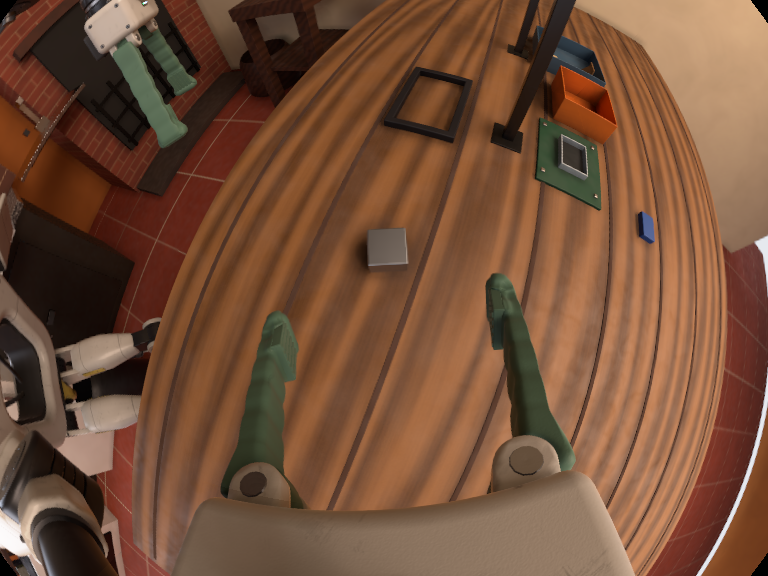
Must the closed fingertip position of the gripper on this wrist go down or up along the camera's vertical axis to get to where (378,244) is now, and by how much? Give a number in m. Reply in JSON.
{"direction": "up", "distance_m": 0.067}

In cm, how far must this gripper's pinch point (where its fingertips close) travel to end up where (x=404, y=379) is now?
16.7

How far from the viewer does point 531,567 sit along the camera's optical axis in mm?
26

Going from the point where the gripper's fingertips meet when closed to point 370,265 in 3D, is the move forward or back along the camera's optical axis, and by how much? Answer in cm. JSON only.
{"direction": "forward", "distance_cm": 14.1}

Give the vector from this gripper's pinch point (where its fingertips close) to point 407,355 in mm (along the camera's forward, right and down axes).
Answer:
(145, 25, 62)

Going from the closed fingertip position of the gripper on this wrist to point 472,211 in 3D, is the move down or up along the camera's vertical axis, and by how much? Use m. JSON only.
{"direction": "up", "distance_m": 0.121}

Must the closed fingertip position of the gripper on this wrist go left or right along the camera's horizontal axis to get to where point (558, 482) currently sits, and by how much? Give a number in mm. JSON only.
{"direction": "right", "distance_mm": 34}

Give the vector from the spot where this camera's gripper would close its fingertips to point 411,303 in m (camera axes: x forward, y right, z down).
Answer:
(0.157, 0.031, 0.001)

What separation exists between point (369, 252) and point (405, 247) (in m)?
0.042

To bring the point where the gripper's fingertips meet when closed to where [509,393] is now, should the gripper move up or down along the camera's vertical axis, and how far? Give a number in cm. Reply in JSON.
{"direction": "down", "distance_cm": 2.6}

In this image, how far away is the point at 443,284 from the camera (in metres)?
0.338

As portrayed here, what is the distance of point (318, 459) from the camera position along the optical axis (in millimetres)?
295

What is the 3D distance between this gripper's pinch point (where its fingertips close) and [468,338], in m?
0.182

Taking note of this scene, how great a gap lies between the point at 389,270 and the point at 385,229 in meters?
0.050

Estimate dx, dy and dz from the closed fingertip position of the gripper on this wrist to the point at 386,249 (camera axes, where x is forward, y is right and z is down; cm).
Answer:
(14.4, 0.1, -6.1)

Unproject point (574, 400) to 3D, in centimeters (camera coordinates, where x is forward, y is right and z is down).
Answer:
(29.5, 25.5, 15.0)

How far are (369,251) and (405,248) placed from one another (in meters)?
0.041

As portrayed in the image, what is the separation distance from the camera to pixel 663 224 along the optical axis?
346 mm

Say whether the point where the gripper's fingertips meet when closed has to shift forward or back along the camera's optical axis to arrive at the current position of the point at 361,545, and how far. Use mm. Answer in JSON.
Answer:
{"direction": "back", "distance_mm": 138}

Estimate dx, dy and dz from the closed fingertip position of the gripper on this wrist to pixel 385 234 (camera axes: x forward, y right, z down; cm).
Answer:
(14.8, 0.0, -7.9)
